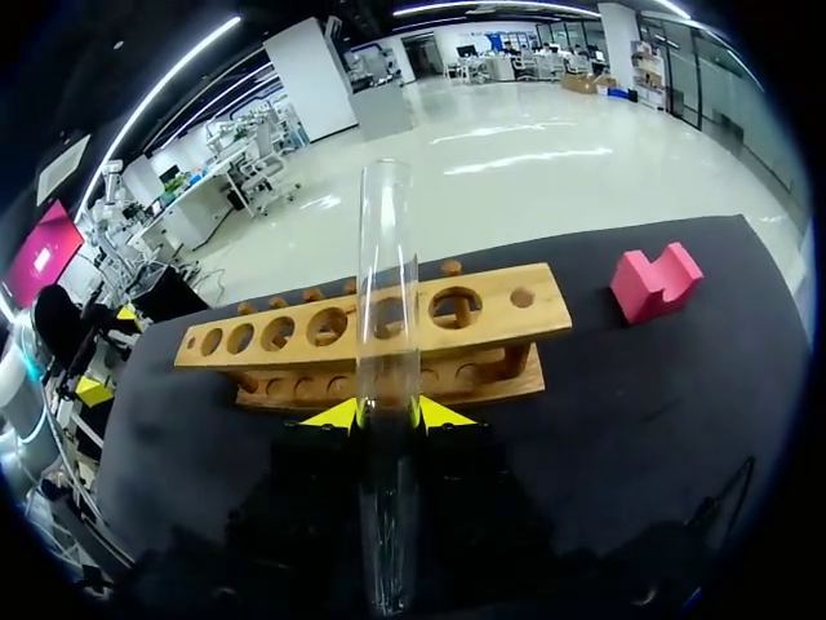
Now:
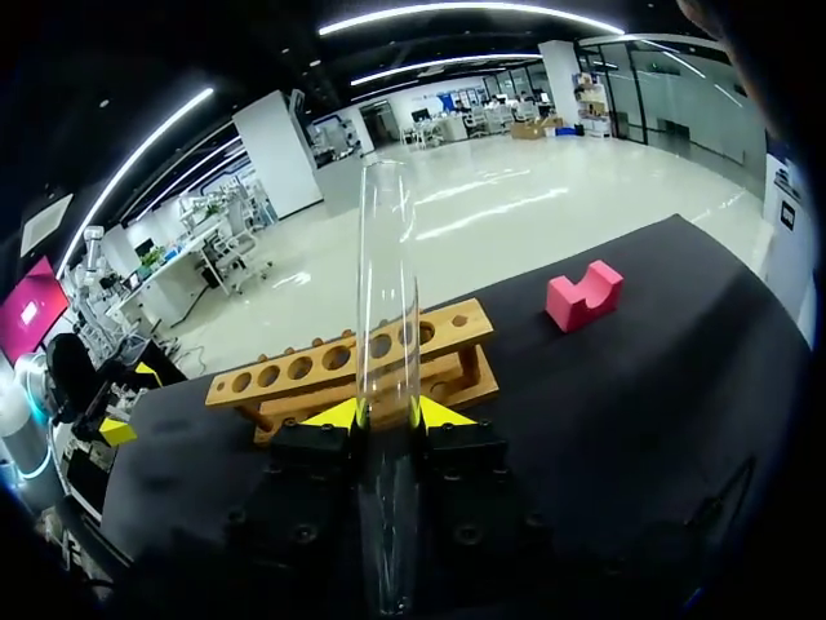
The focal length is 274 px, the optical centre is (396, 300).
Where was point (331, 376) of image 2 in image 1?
[319, 356]
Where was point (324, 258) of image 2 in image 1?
[355, 183]
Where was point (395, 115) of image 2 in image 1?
[439, 48]
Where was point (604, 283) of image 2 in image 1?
[684, 275]
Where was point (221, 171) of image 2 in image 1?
[252, 96]
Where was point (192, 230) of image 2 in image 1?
[219, 154]
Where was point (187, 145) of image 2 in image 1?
[215, 72]
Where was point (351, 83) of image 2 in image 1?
[393, 13]
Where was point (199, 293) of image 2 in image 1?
[223, 216]
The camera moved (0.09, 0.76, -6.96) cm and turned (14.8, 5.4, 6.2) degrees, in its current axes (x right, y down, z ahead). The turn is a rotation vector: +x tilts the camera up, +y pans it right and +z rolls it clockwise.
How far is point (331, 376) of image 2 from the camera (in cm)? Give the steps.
Same point in image 1: (319, 356)
Lens distortion: small
Corrected for the turn = (319, 356) rotated by (-14.8, -5.4, -6.2) degrees = (293, 450)
Shift in y = 450 − 376 = 74 px
Pixels from centre = 450 − 300 = 150 px
Depth = (focal length × move down − pixels from centre × move ahead) / shift = (274 × 0.76 − 150 × (-6.96)) / 74 = (208.24 − (-1044)) / 74 = 1252.24 / 74 = 16.9 cm
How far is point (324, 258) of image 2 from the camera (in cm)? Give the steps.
Same point in image 1: (355, 183)
Lens distortion: too large to triangulate
Depth by eye ≈ 263.4 cm
